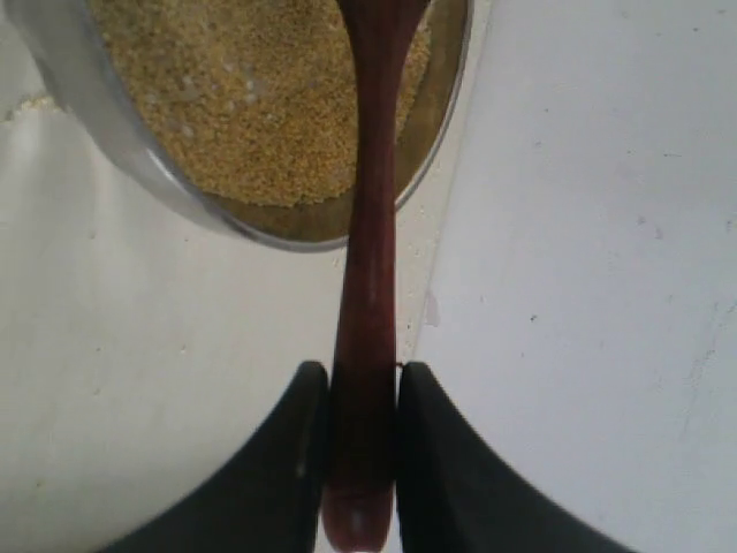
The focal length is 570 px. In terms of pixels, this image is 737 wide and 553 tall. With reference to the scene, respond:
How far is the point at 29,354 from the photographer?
0.522 feet

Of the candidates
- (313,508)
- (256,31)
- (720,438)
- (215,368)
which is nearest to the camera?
(313,508)

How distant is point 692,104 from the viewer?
286 mm

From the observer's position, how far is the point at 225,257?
0.212m

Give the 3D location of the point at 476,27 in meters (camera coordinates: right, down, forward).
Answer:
(0.064, -0.132, 0.334)

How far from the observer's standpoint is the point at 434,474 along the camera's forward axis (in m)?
0.077

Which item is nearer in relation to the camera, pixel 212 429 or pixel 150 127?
pixel 150 127

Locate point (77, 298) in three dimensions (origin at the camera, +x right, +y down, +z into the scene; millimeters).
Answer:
(-84, 14, 168)

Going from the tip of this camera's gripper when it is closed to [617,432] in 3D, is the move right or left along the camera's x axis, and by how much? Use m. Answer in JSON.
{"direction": "right", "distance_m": 0.130}

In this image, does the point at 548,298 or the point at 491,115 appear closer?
the point at 548,298

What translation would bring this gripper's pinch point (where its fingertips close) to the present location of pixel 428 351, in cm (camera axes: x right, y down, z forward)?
(4.1, 3.1, 24.0)

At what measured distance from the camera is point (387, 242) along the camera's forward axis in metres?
0.111

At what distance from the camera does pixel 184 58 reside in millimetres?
135

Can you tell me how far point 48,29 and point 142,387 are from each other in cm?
13.0

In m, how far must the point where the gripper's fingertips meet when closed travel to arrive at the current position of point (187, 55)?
0.090

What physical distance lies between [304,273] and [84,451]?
0.109 m

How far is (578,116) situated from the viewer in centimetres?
31.7

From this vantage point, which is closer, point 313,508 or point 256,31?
point 313,508

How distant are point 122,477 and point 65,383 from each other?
0.149 feet

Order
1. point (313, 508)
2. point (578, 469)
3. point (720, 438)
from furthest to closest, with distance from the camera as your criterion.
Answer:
point (578, 469) > point (720, 438) > point (313, 508)

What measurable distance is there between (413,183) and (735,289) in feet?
0.615

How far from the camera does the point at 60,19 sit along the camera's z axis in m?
0.090

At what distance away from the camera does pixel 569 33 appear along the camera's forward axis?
32.4 centimetres

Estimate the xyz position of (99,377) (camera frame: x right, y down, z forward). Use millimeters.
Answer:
(-83, 39, 179)

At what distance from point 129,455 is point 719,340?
0.261m

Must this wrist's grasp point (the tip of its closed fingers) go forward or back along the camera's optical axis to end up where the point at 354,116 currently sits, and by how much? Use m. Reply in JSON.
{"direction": "forward", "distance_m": 0.059}
